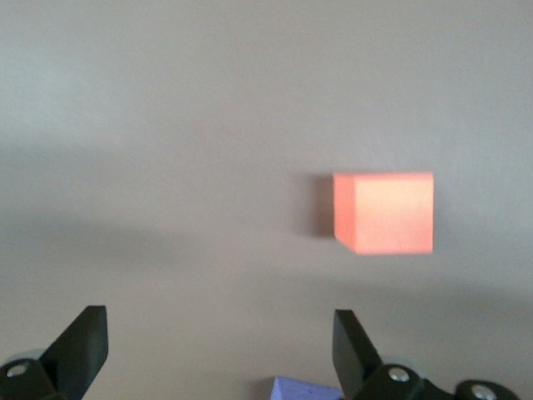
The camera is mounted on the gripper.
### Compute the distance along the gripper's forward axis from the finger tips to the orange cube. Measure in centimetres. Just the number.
13.4

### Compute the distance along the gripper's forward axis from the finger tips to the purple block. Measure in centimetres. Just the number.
16.8

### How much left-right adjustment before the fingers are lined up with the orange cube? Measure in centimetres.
11.7 right

